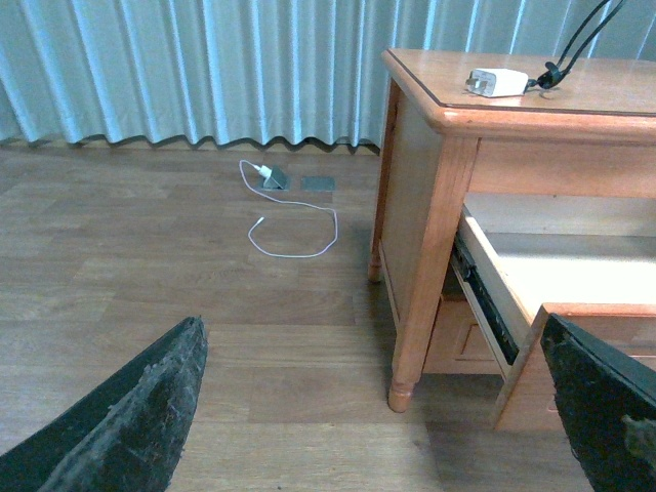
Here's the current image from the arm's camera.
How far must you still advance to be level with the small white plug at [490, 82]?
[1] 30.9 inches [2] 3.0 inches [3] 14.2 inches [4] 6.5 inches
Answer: 3
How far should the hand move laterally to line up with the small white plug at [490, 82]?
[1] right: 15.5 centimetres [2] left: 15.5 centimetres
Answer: 1
